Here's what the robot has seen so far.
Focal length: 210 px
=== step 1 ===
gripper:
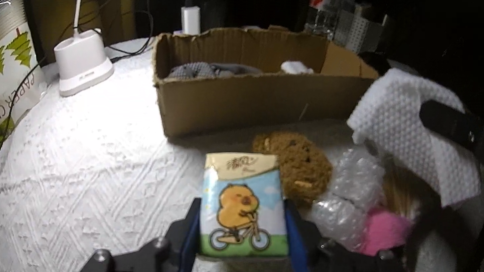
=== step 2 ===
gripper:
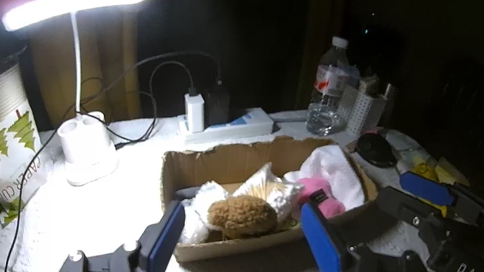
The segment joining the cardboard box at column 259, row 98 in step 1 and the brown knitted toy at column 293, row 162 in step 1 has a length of 65 millimeters.
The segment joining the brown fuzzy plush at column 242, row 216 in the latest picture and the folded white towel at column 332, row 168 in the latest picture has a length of 156 millimeters.
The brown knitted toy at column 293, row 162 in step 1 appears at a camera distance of 152 millimeters.
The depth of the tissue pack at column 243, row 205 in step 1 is 102 millimeters.
